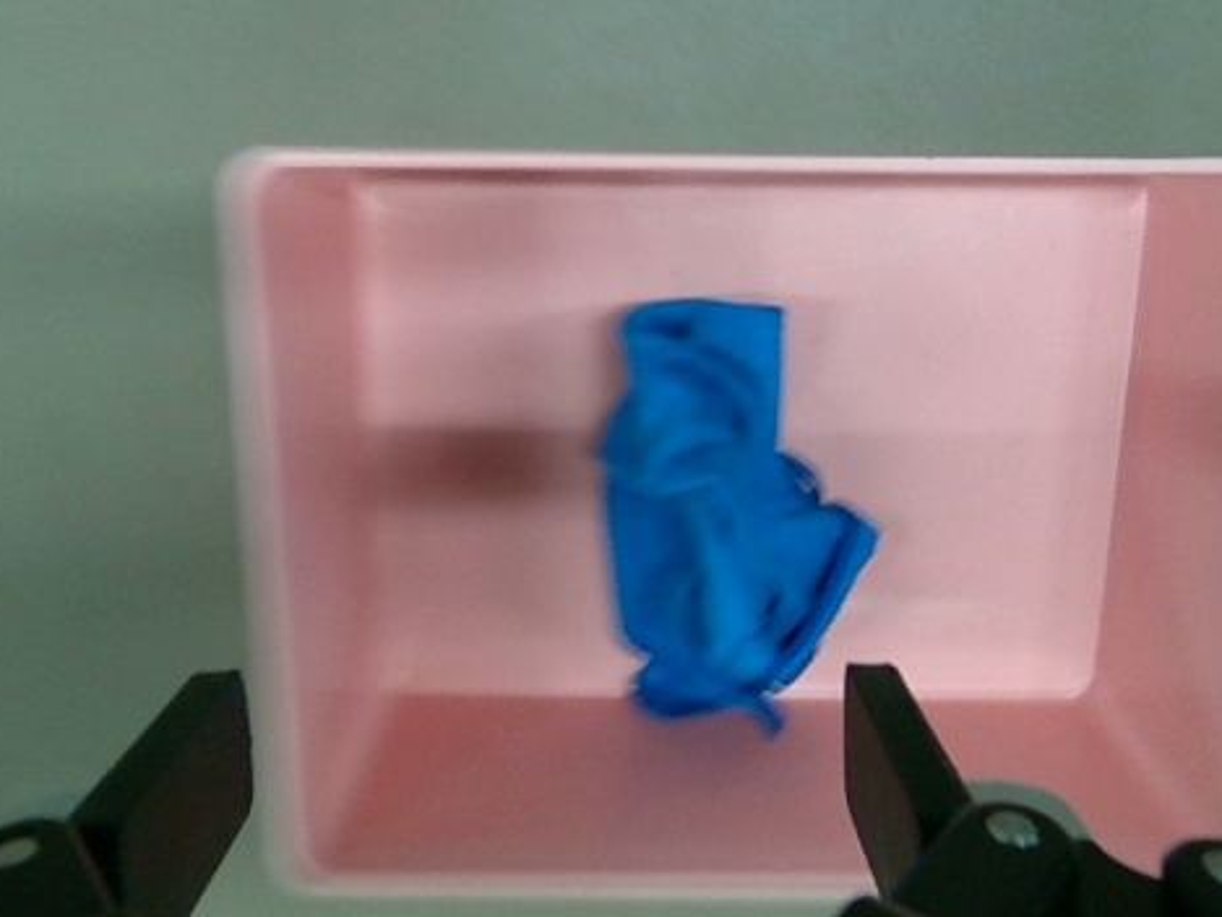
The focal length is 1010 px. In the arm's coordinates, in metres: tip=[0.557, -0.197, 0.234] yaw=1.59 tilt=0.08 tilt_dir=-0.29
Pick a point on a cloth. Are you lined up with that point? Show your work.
Cloth: pixel (717, 509)
Where the gripper would land: (593, 359)
Offset right in the picture ≈ 0.042 m
Offset up in the picture ≈ -0.038 m
Picture right, in the arm's axes = (cos(yaw), sin(yaw)) = (cos(1.59), sin(1.59)) = (-0.019, 1.000)
Picture up, in the arm's axes = (-sin(yaw), cos(yaw)) = (-1.000, -0.019)
Move = offset right * picture right + offset up * picture up = 0.042 * (-0.019, 1.000) + (-0.038) * (-1.000, -0.019) = (0.037, 0.043) m
Goal = tip + move = (0.557, -0.197) + (0.037, 0.043) = (0.594, -0.154) m
Distance to move = sqrt(0.037^2 + 0.043^2) = 0.057 m
Lined up (within 0.02 m)? 0.057 >= 0.02, so no
